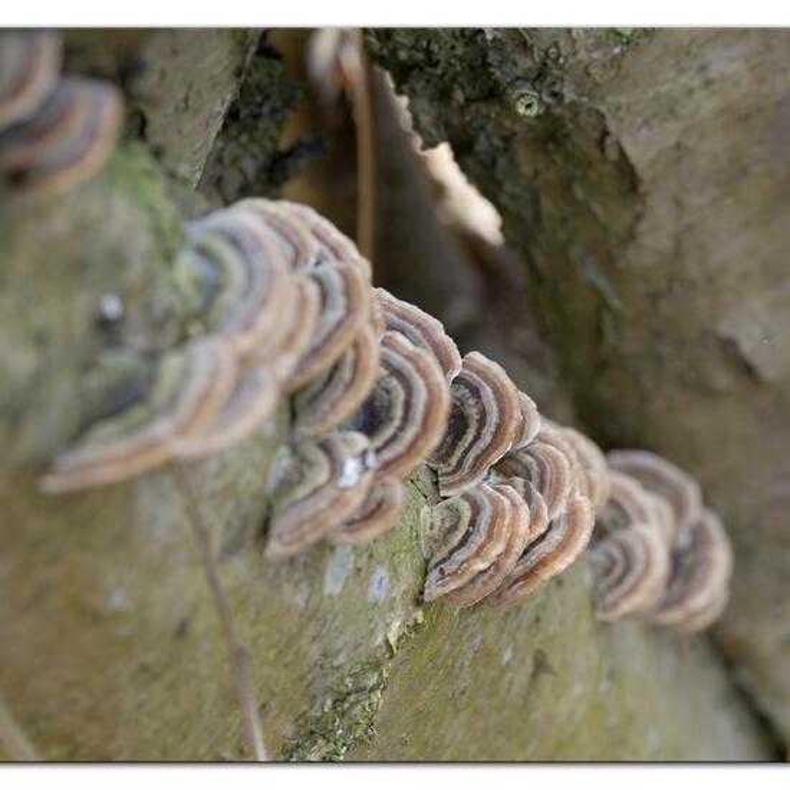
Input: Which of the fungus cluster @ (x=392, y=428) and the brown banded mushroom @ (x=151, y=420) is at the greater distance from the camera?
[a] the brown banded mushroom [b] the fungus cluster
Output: b
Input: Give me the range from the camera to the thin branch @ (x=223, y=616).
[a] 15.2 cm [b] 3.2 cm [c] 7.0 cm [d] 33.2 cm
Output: d
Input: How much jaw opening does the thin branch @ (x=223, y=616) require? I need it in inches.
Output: 0.1 in
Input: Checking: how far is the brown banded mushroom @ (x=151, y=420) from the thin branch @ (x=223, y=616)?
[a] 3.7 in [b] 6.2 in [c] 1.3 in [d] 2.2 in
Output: d
